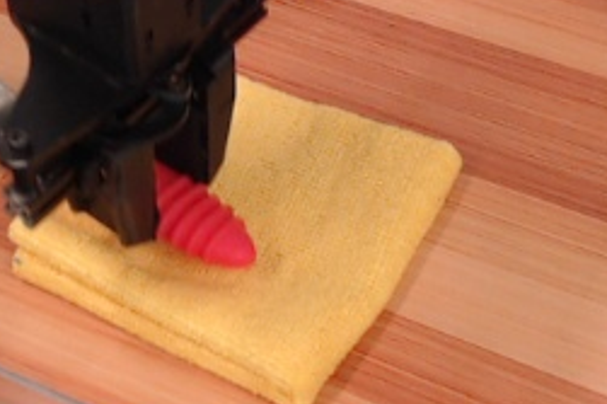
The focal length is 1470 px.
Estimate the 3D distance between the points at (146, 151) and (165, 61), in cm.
2.6
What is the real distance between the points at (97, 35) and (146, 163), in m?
0.041
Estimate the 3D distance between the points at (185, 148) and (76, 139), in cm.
5.9
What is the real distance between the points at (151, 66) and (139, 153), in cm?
2.6
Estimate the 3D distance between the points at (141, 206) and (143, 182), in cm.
1.0
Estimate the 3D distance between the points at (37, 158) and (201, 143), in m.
0.079
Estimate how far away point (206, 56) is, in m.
0.412
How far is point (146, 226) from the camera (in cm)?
42.2
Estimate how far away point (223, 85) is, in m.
0.415
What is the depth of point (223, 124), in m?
0.430
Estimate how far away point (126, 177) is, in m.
0.393
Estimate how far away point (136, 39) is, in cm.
36.9
